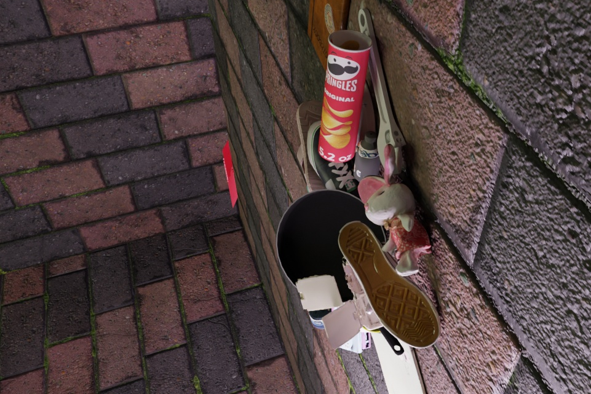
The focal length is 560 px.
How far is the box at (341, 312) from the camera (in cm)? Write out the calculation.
Edge pixels: (308, 277), (343, 348)
True span across the view ≈ 14.0 cm
Span in the image = sqrt((343 - 308)^2 + (348 - 277)^2) = 79 px
Distance from the camera = focal length * true span / span in the image = 560 * 14.0 / 79 = 99.2 cm
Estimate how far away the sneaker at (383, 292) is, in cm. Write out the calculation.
Edge pixels: (339, 233), (433, 344)
True span across the view ≈ 24.8 cm
Span in the image = sqrt((433 - 339)^2 + (344 - 233)^2) = 145 px
Distance from the camera = focal length * true span / span in the image = 560 * 24.8 / 145 = 95.8 cm
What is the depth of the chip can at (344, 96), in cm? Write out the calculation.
Edge pixels: (351, 30), (338, 162)
True span across the view ≈ 22.4 cm
Span in the image = sqrt((351 - 338)^2 + (162 - 30)^2) = 133 px
Distance from the camera = focal length * true span / span in the image = 560 * 22.4 / 133 = 94.3 cm
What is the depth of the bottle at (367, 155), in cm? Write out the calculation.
Edge pixels: (366, 131), (372, 175)
True span across the view ≈ 7.9 cm
Span in the image = sqrt((372 - 366)^2 + (175 - 131)^2) = 44 px
Distance from the camera = focal length * true span / span in the image = 560 * 7.9 / 44 = 100.5 cm
